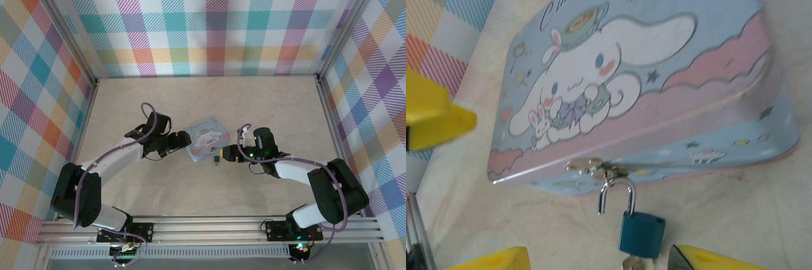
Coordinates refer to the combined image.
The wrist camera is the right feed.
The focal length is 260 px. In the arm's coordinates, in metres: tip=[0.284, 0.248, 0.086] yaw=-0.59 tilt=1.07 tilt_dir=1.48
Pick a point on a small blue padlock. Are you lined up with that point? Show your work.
Small blue padlock: pixel (642, 233)
Spot straight below the gripper: (690, 264)
Offset right in the image ≈ -0.016 m
Offset up in the image ≈ 0.017 m
Image right, in the arm's axes = (cos(yaw), sin(yaw)) = (cos(-0.59), sin(-0.59)) = (0.831, -0.556)
Image up, in the arm's axes = (-sin(yaw), cos(yaw)) = (0.556, 0.831)
Move = offset right * image right + offset up * image up = -0.016 * (0.831, -0.556) + 0.017 * (0.556, 0.831) = (-0.004, 0.023) m
Target = tip + move = (0.284, 0.248) + (-0.004, 0.023) = (0.280, 0.271) m
Length of the move = sqrt((-0.004)^2 + 0.023^2) = 0.023 m
Lined up (within 0.02 m)? 0.023 >= 0.02, so no
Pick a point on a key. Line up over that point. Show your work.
Key: pixel (639, 267)
Spot straight below the gripper: (690, 264)
Offset right in the image ≈ -0.033 m
Offset up in the image ≈ -0.001 m
Image right, in the arm's axes = (cos(yaw), sin(yaw)) = (cos(-0.59), sin(-0.59)) = (0.831, -0.556)
Image up, in the arm's axes = (-sin(yaw), cos(yaw)) = (0.556, 0.831)
Move = offset right * image right + offset up * image up = -0.033 * (0.831, -0.556) + (-0.001) * (0.556, 0.831) = (-0.028, 0.018) m
Target = tip + move = (0.284, 0.248) + (-0.028, 0.018) = (0.256, 0.266) m
Length of the move = sqrt((-0.028)^2 + 0.018^2) = 0.033 m
Lined up to begin with (within 0.02 m)? 0.033 >= 0.02, so no
